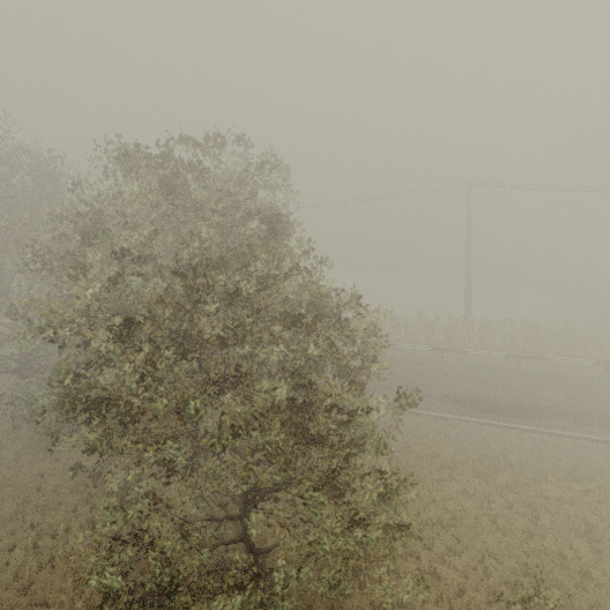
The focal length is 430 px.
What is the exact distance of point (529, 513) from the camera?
58.1 ft

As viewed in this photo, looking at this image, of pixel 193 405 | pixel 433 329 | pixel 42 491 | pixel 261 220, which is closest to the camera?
pixel 193 405

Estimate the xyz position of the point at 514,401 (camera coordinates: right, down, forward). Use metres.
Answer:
(12.09, 5.42, 25.30)

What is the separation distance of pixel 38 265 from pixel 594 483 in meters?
23.3

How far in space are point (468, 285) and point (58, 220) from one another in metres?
32.9

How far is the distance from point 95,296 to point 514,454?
20103 millimetres

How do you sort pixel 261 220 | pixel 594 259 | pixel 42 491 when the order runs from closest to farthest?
pixel 261 220
pixel 42 491
pixel 594 259

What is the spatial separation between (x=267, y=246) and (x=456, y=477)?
14162mm

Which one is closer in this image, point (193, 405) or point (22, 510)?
point (193, 405)

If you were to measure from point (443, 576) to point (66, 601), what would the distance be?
42.3 feet

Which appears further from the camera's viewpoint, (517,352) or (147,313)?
(517,352)

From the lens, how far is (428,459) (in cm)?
2118

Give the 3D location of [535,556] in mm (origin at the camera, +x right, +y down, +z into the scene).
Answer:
(8348, 9025, 16346)

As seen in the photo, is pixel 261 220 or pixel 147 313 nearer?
pixel 147 313

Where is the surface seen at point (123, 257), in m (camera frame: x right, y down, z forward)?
(-4.39, -1.21, 10.41)

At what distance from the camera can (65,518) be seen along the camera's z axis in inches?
764

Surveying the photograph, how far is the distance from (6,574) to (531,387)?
27.1 meters

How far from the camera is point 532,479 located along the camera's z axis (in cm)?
1991

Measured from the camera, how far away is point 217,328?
379 inches
